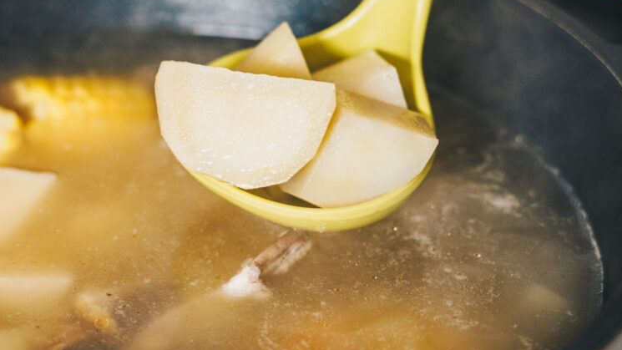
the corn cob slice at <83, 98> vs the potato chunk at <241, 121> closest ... potato chunk
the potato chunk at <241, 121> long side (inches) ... 2.1
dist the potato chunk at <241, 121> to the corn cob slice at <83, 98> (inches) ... 3.9
